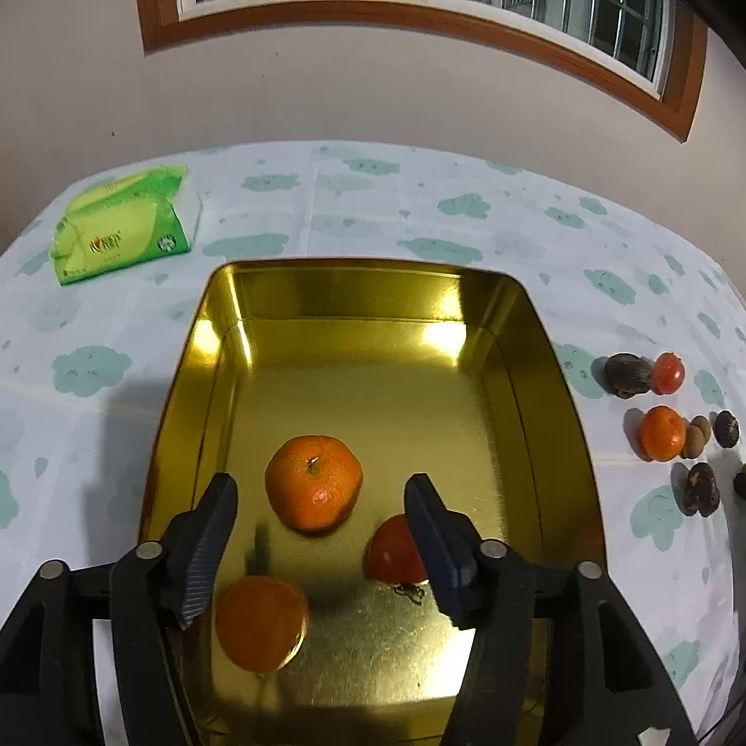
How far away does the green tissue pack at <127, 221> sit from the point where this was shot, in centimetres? 22.4 cm
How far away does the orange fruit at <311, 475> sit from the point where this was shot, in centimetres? 13.5 cm
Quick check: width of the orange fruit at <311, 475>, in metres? 0.040 m
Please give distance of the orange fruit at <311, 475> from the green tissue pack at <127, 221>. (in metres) 0.240 m
